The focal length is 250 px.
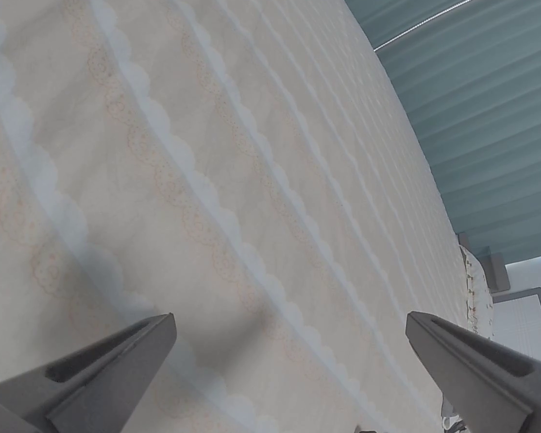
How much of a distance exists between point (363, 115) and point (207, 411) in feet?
1.631

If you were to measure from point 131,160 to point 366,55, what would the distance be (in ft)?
2.901

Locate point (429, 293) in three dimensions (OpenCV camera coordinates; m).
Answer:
(0.342, 0.175, 0.482)

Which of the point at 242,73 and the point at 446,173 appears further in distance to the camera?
the point at 446,173

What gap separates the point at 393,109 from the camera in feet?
2.527

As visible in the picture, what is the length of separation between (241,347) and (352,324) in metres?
0.138

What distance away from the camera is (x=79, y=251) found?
0.101 metres

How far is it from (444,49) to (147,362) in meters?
1.600

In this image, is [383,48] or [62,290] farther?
[383,48]

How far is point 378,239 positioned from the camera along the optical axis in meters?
0.334

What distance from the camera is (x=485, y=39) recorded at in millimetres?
830

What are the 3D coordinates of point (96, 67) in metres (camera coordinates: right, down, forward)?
(-0.105, -0.085, 0.118)

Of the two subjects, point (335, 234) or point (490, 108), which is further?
point (490, 108)

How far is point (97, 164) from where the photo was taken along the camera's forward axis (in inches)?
4.50

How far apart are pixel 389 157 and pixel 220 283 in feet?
1.568

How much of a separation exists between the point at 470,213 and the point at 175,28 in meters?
1.834

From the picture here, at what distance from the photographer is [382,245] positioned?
34.2cm

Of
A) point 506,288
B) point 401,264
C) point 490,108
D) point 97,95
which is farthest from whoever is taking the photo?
point 506,288

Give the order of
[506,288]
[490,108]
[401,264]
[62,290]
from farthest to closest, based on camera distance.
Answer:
[506,288]
[490,108]
[401,264]
[62,290]

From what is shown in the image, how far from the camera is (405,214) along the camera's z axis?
1.578 feet

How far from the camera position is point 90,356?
5.8 cm

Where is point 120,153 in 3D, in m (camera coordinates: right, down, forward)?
(-0.082, -0.033, 0.124)

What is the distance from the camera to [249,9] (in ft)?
0.822
